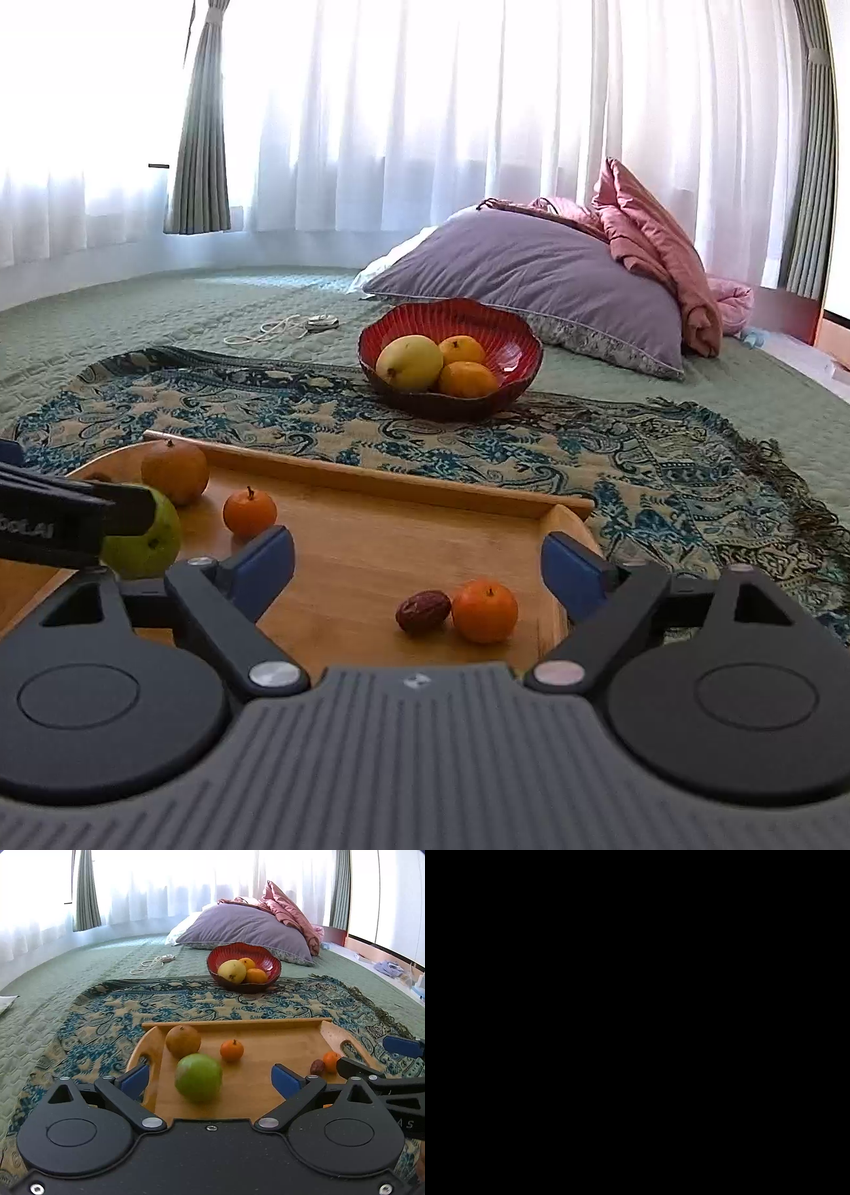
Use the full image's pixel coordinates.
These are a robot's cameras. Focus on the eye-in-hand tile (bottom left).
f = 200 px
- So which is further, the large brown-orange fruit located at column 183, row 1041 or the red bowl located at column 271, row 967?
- The red bowl.
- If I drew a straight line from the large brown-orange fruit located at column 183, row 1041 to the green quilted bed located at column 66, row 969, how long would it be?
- 90.4 centimeters.
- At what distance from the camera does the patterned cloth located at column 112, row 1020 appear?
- 38.2 centimeters.
